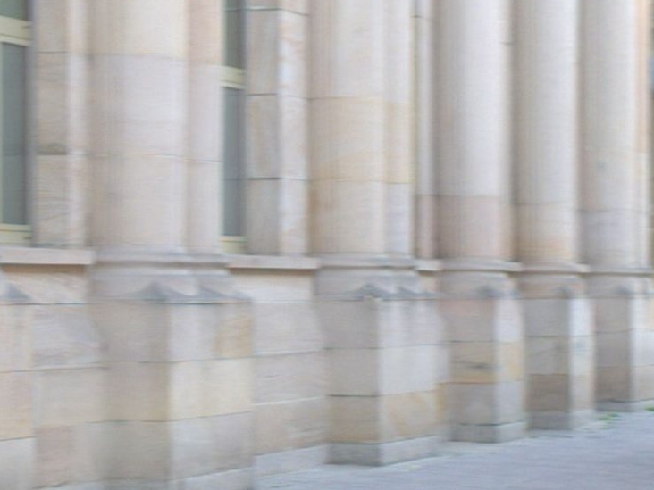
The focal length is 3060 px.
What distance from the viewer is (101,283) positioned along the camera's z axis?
18.3 m

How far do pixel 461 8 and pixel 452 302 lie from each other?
350 centimetres

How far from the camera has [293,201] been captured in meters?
22.3

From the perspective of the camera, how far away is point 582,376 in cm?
2872

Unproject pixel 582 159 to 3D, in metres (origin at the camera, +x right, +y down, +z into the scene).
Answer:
(2.39, -0.80, 28.91)

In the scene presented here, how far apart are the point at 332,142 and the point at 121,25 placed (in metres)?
4.52

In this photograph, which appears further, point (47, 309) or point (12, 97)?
point (12, 97)

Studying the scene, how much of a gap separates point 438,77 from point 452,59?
236 cm

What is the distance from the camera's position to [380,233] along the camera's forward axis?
2280 cm

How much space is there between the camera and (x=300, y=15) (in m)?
22.4

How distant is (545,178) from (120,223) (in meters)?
11.0

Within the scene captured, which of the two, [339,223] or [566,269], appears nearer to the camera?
[339,223]

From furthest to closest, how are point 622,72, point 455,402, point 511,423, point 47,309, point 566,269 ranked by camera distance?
point 622,72 → point 566,269 → point 511,423 → point 455,402 → point 47,309

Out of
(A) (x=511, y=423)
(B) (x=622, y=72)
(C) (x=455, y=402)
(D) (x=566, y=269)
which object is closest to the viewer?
(C) (x=455, y=402)

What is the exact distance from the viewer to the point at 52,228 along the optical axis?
18257 mm

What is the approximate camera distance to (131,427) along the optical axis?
18.3 m

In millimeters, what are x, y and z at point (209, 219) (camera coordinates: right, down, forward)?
(-725, -159, 18906)

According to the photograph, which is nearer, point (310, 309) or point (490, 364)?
point (310, 309)

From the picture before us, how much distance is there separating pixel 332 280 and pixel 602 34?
9.63m

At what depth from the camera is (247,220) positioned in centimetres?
1945

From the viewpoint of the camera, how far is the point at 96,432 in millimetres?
17809

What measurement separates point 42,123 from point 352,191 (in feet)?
16.1

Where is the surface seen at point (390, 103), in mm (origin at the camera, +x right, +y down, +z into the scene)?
(476, -1048, 22902)
